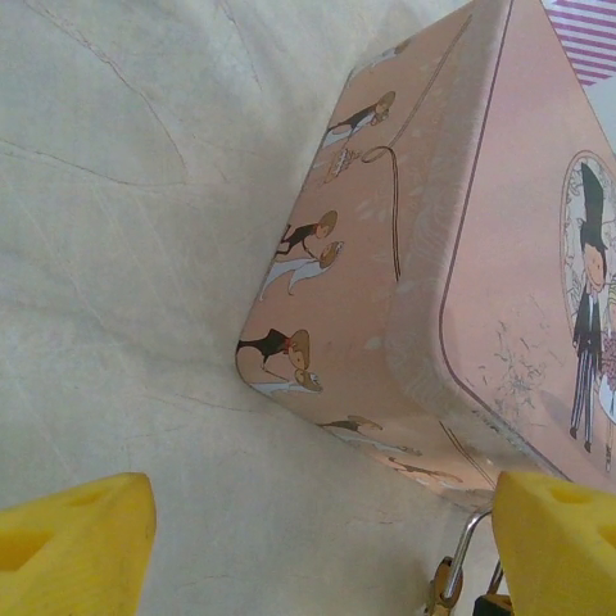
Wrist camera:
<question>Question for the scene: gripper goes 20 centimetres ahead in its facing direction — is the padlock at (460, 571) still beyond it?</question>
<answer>nope</answer>
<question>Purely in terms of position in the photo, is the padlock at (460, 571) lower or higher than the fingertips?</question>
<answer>The padlock at (460, 571) is lower in the photo.</answer>
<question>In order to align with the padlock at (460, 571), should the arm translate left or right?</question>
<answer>Confirmed: right.</answer>
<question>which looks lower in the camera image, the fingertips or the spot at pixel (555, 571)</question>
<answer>The spot at pixel (555, 571) is lower in the camera image.</answer>
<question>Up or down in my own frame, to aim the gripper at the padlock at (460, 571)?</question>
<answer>Shift down.</answer>
